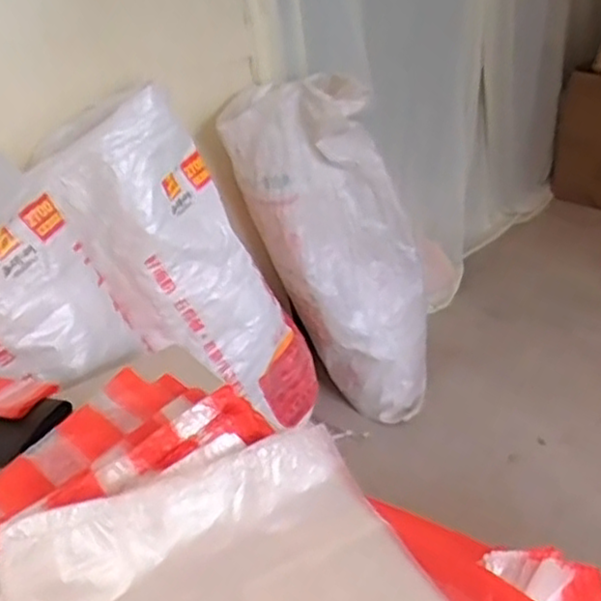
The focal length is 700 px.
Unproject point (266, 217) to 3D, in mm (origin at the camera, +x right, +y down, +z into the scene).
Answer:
(-63, -153, 1303)

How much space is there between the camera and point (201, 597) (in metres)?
0.508

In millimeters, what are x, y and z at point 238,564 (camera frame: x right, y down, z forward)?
(-47, 199, 526)

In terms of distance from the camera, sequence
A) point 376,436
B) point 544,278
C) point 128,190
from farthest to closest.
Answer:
1. point 544,278
2. point 376,436
3. point 128,190

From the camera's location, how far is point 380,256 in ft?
4.352

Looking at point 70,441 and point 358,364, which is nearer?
point 70,441

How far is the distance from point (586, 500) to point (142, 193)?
2.902 ft

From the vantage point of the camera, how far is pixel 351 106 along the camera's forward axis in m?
1.093

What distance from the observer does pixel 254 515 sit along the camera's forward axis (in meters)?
0.547

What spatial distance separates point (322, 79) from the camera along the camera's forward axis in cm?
125.2

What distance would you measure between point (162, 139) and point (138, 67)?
28.4 centimetres

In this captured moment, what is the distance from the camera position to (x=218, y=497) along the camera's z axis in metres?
0.548

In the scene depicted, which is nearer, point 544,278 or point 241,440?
point 241,440

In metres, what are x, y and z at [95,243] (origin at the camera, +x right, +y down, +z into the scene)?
(-0.312, -0.087, 1.076)

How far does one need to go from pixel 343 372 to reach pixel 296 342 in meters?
0.181

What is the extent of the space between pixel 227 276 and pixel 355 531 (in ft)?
2.184

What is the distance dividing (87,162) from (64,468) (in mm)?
511

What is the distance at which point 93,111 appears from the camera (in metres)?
1.170

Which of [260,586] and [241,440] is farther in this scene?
[241,440]

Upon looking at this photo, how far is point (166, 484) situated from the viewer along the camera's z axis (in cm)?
54.2

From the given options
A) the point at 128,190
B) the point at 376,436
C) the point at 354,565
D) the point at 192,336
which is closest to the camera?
the point at 354,565

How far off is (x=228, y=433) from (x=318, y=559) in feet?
0.428

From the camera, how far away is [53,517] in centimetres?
50.4
